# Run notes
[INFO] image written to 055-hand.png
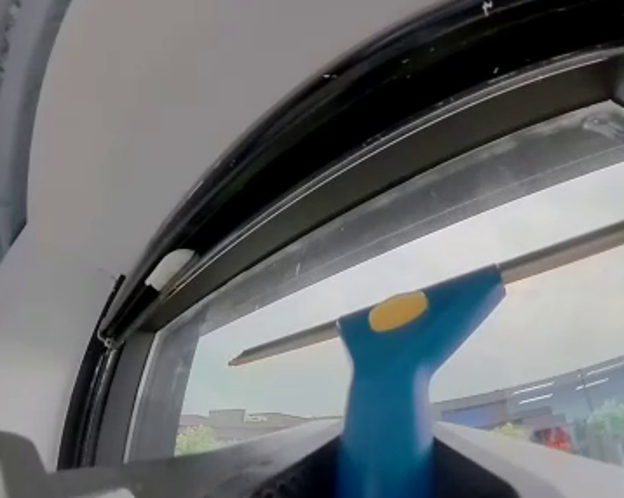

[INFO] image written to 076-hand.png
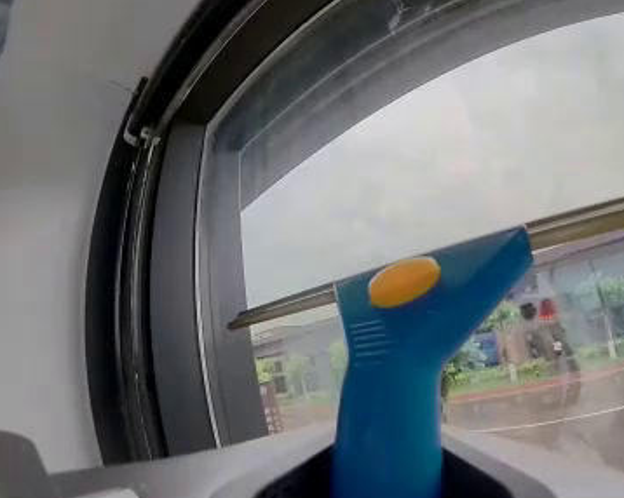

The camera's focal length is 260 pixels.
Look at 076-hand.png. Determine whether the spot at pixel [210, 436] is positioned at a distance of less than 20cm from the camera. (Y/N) N.
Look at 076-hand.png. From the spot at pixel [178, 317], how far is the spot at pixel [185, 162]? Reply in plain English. Measured in 3D, the distance from the spot at pixel [178, 317] to the spot at pixel [185, 162] is 20.7cm.
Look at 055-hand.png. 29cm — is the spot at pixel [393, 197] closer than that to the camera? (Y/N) Y.
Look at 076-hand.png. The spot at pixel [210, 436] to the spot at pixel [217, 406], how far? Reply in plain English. The segment joining the spot at pixel [210, 436] and the spot at pixel [217, 406] has a length of 3.3cm.
